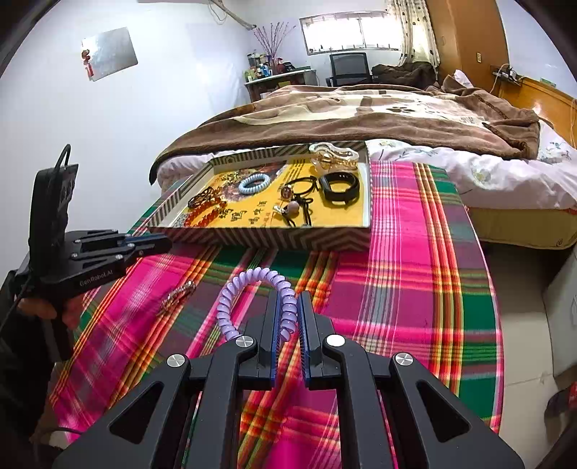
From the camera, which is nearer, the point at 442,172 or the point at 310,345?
the point at 310,345

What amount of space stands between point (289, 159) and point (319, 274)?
27.3 centimetres

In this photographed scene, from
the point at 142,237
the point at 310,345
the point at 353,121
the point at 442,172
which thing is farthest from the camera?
the point at 353,121

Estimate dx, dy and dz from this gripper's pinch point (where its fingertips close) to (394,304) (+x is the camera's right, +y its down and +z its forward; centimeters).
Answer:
(9.1, 1.7, 4.0)

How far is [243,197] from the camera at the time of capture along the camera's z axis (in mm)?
344

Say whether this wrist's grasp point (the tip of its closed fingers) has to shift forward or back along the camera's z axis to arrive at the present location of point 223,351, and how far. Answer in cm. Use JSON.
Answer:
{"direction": "back", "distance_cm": 6.1}

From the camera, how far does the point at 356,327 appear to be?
16.5cm

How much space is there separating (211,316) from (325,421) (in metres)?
0.144

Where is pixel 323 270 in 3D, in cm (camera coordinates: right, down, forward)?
(3.6, 2.7, 21.5)

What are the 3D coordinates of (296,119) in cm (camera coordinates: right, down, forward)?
(4.2, -50.6, 81.8)

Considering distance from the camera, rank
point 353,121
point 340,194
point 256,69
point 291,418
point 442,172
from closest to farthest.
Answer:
1. point 291,418
2. point 340,194
3. point 442,172
4. point 353,121
5. point 256,69

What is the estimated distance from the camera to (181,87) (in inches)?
53.42

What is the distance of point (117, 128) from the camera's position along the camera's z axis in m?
0.980

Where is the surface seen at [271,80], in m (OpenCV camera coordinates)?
(-0.186, -1.895, 2.101)

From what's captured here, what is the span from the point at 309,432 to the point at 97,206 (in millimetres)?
1498

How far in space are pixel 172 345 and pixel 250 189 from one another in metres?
0.252

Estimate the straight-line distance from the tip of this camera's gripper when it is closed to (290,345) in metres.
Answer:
0.060

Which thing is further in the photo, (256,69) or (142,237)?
(256,69)

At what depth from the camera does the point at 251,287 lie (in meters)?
0.219

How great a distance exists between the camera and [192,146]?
0.733 metres

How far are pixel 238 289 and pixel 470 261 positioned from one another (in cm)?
22.4

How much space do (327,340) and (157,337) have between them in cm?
20.5

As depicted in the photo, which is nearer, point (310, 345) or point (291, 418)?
point (310, 345)

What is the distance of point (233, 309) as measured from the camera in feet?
0.670

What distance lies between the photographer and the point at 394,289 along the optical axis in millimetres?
180

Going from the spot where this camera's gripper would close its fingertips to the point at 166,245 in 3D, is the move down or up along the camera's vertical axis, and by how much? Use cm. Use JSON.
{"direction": "up", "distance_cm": 3.3}

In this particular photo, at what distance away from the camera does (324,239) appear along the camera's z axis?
0.717 feet
